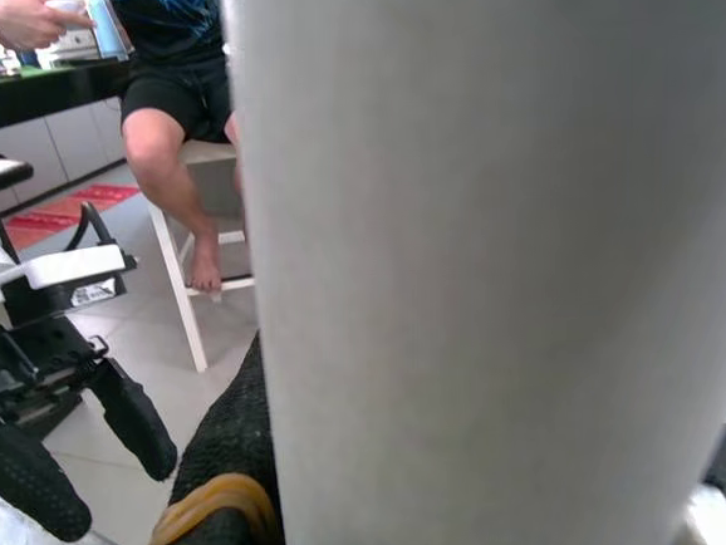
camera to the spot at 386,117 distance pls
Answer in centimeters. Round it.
5 cm
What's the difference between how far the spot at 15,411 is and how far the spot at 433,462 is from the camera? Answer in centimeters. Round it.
19 cm
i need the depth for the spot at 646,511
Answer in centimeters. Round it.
6 cm
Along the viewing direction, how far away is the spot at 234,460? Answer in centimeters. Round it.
7 cm
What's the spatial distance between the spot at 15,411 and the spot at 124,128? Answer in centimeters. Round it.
111 cm
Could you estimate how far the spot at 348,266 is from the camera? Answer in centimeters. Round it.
5 cm
